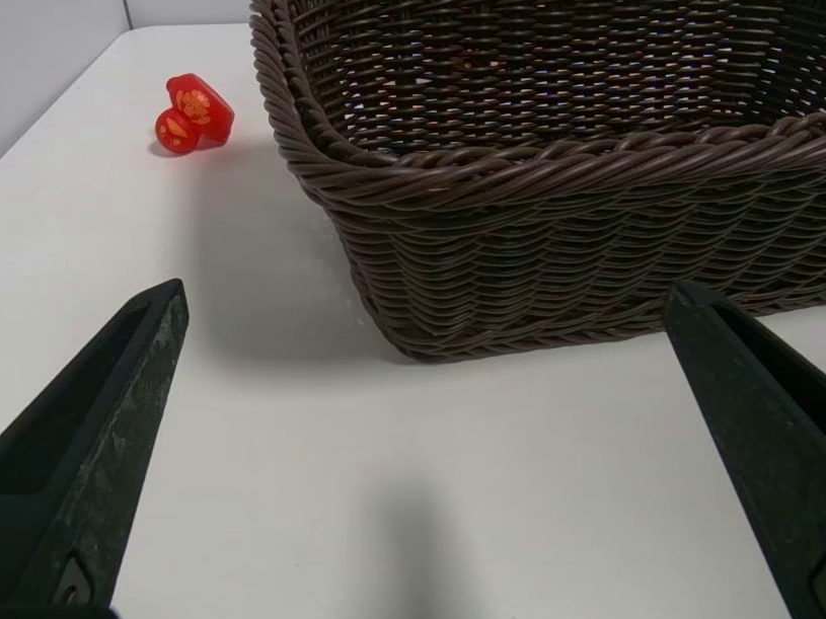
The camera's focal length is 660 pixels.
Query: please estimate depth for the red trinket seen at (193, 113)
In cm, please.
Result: Approx. 46.0 centimetres
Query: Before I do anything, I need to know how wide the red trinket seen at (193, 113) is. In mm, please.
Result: Approx. 47 millimetres
